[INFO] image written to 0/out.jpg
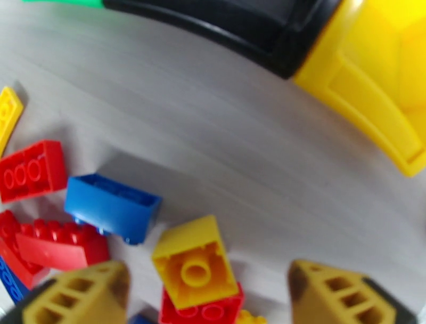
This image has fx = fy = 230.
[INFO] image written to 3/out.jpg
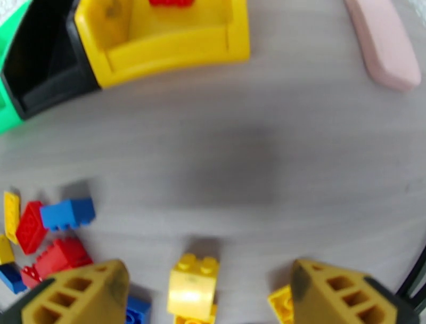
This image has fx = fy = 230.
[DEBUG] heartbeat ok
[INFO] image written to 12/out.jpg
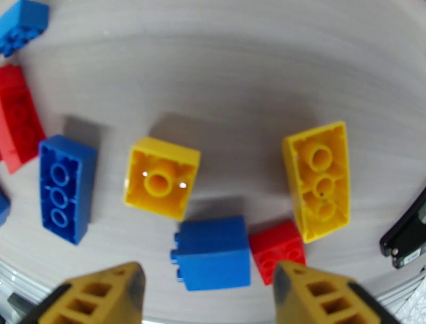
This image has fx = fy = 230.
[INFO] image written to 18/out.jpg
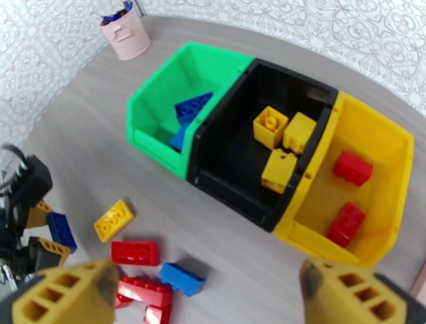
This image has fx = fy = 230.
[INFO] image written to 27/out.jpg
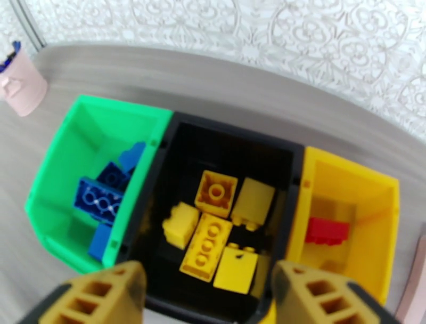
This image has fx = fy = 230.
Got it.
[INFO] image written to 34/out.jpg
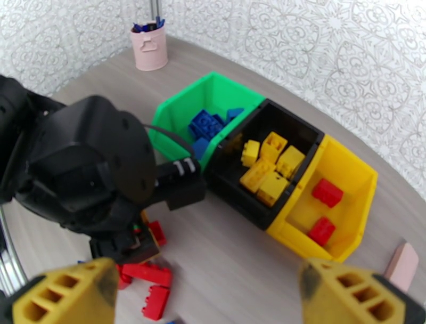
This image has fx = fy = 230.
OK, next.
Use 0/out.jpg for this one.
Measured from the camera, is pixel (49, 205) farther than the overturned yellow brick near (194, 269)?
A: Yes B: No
A: Yes

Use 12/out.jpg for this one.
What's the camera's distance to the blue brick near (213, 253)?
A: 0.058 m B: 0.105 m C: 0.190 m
B: 0.105 m

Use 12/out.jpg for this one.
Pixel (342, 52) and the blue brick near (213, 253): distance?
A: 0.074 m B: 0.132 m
B: 0.132 m

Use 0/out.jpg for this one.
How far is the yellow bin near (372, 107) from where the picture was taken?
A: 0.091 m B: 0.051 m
A: 0.091 m

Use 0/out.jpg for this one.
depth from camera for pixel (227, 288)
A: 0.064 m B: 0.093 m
B: 0.093 m

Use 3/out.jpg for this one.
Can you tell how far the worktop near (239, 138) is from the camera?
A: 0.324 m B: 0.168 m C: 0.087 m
B: 0.168 m

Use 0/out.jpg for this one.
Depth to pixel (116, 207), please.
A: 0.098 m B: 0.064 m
A: 0.098 m

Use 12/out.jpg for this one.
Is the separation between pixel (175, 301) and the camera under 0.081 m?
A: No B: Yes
A: No

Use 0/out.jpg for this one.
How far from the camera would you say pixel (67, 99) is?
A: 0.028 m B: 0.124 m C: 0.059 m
B: 0.124 m

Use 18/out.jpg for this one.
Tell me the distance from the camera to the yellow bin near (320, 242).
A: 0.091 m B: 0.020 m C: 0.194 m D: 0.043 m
C: 0.194 m

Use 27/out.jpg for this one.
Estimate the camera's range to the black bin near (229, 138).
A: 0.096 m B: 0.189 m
B: 0.189 m

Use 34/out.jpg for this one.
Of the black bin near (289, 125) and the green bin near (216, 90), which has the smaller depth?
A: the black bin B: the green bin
A: the black bin

